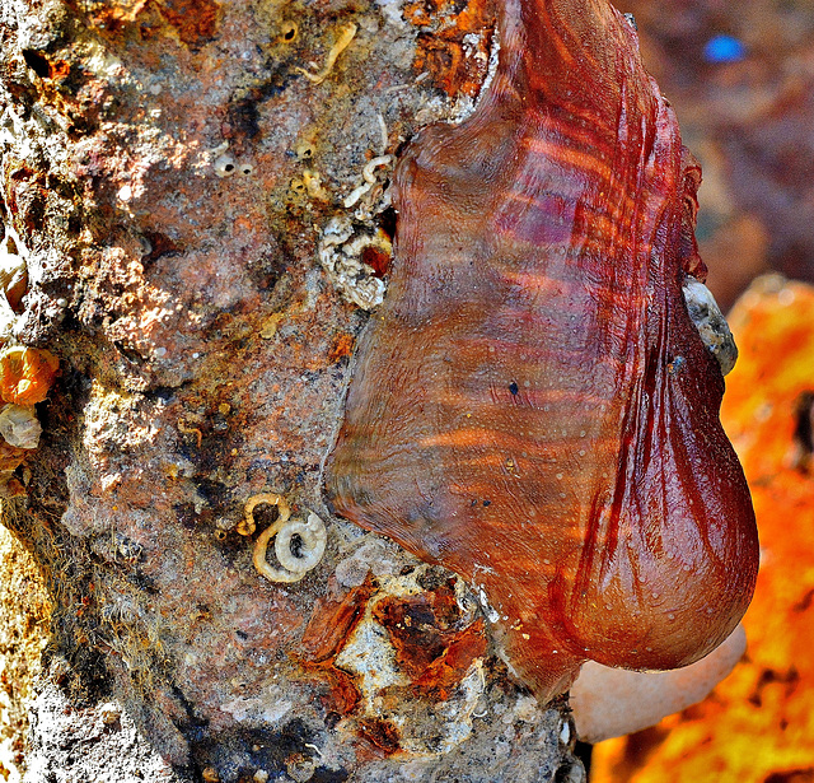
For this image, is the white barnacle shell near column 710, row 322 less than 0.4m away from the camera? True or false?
true
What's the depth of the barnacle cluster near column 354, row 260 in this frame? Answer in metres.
0.139m
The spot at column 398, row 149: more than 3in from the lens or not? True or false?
true
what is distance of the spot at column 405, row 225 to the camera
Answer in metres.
0.139m
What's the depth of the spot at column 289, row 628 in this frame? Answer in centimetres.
14.5cm
